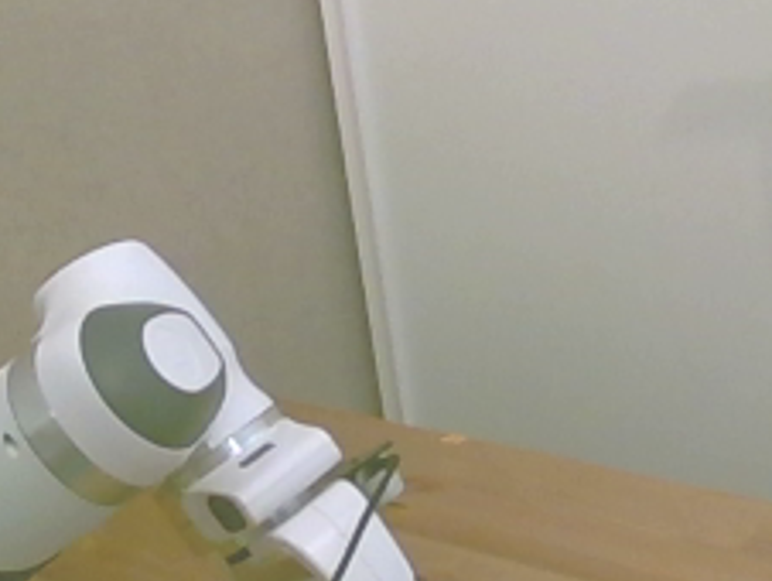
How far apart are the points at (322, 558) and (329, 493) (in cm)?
3.6
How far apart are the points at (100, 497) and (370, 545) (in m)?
0.139
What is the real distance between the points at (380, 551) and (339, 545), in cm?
2.2
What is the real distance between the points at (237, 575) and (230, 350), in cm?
15.9
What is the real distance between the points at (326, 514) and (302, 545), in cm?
2.0
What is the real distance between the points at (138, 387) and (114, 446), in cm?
3.0
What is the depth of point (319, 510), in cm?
70.3
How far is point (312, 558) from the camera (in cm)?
69.1
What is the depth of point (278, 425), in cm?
76.4
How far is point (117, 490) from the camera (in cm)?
67.2
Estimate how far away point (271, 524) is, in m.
0.707
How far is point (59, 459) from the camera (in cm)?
65.6
